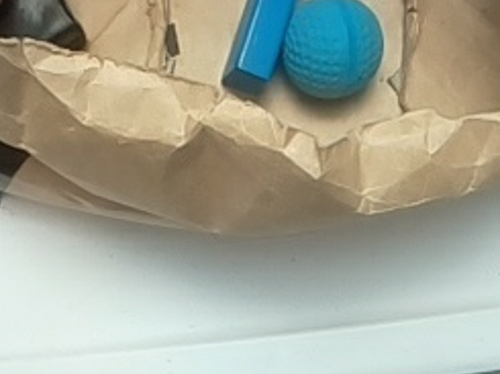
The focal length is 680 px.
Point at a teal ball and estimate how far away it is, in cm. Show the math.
Position in the image: (331, 45)
Opposite edges: (284, 47), (384, 47)
Apparent size = 384 - 284 = 100 px
True size ≈ 3.9 cm
Depth = focal length · true size / apparent size = 680 · 3.9 / 100 = 26.5 cm
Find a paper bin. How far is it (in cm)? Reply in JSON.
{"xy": [217, 137], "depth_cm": 16.8}
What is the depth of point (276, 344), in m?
0.278
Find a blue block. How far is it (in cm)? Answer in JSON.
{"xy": [270, 7], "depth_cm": 26.2}
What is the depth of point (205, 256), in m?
0.281
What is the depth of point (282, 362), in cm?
27.8
